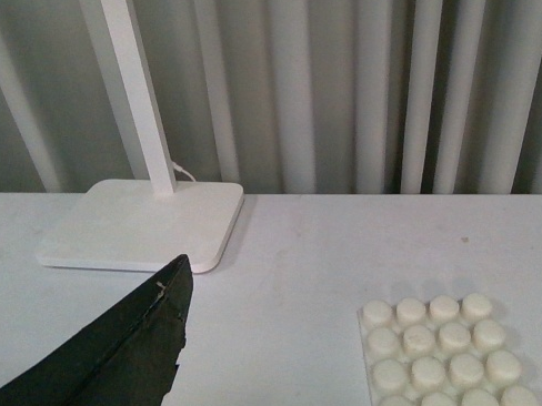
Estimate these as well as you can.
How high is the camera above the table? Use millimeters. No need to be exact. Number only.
345
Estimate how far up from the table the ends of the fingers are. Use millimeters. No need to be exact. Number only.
274
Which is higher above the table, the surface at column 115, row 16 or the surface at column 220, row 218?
surface at column 115, row 16
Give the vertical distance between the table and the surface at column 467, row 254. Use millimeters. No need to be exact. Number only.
0
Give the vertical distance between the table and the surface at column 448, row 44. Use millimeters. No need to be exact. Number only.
195
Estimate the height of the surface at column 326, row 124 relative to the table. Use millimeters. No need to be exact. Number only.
79
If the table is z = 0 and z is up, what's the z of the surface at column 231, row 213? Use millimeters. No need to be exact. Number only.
18
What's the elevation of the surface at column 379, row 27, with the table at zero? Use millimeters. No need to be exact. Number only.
219
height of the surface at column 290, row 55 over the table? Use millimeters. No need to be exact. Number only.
184
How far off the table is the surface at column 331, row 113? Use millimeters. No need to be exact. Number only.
96
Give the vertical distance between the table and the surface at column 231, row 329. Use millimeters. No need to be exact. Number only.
0
